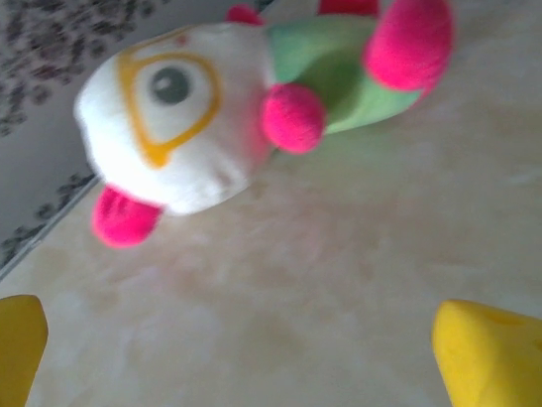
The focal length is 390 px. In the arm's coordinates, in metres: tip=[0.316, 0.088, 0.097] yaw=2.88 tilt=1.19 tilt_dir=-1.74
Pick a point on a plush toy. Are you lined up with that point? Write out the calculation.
Plush toy: pixel (182, 115)
Spot straight below the gripper: (284, 398)
Gap right in the picture ≈ -0.029 m
Gap up in the picture ≈ 0.100 m
Picture right, in the arm's axes = (cos(yaw), sin(yaw)) = (cos(2.88), sin(2.88)) = (-0.966, 0.259)
Picture up, in the arm's axes = (-sin(yaw), cos(yaw)) = (-0.259, -0.966)
Move = gap right * picture right + gap up * picture up = -0.029 * (-0.966, 0.259) + 0.100 * (-0.259, -0.966) = (0.002, -0.104) m
Target = tip + move = (0.316, 0.088) + (0.002, -0.104) = (0.318, -0.016) m
Length of the move = sqrt(0.002^2 + (-0.104)^2) = 0.104 m
Lined up (within 0.02 m)? 0.104 >= 0.02, so no
